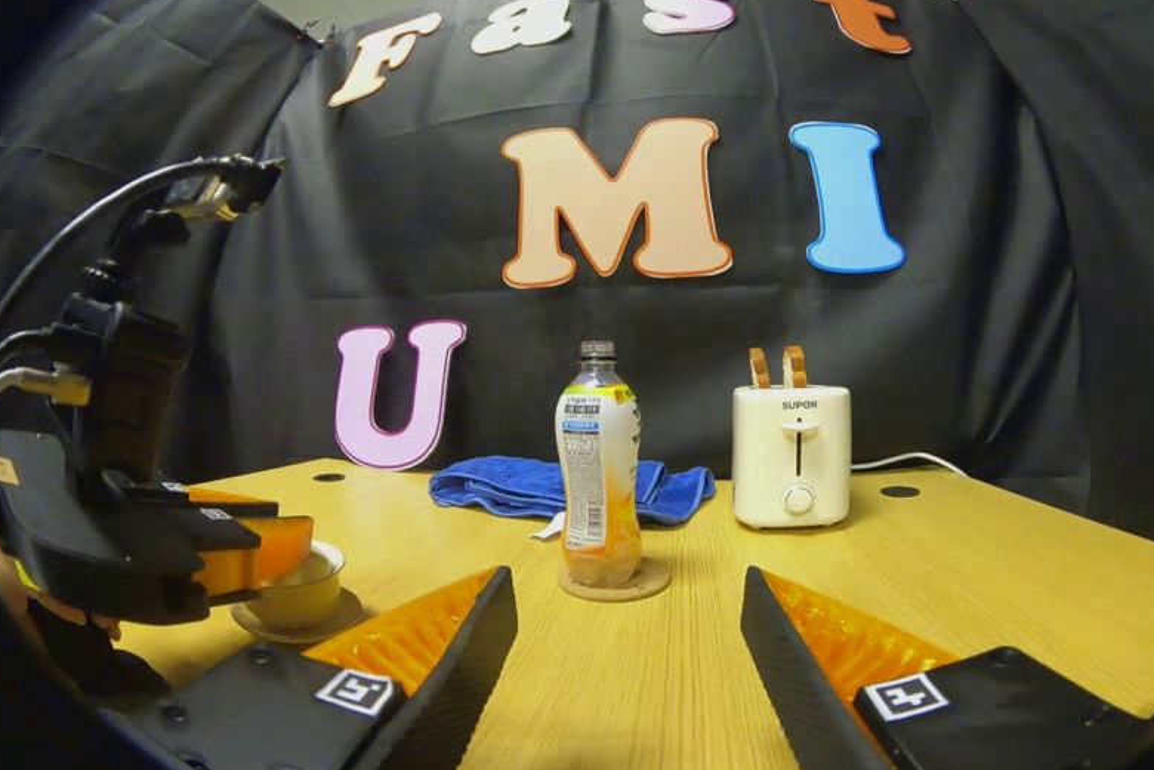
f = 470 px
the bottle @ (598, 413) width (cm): 5.7
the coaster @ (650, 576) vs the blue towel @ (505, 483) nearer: coaster
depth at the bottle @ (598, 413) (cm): 33.8
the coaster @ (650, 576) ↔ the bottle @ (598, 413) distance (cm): 17.7
